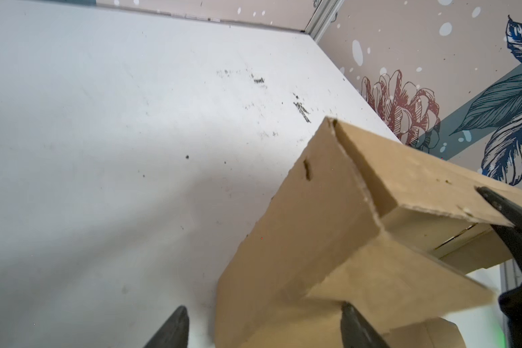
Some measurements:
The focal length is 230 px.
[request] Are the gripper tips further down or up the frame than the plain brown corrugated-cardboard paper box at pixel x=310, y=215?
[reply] down
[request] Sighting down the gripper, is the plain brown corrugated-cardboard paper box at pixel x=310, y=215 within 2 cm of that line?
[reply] no
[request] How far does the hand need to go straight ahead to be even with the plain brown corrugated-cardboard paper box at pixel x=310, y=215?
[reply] approx. 2 cm
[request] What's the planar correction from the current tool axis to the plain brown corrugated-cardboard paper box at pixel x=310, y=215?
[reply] right: 2 cm, then up: 3 cm
